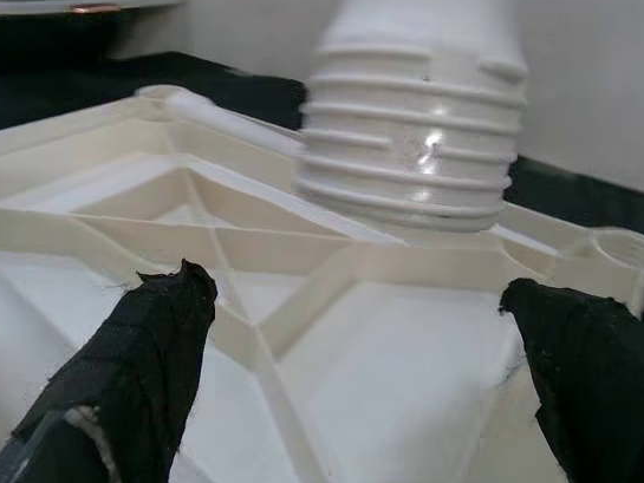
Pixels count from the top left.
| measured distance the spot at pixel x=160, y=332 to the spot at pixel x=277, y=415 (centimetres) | 15 |
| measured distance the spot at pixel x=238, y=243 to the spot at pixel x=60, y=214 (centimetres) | 12 |
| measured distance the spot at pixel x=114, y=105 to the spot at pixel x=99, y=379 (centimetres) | 45 |
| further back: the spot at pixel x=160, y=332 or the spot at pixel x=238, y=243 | spot at pixel x=238, y=243 |
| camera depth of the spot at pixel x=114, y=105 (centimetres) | 46 |
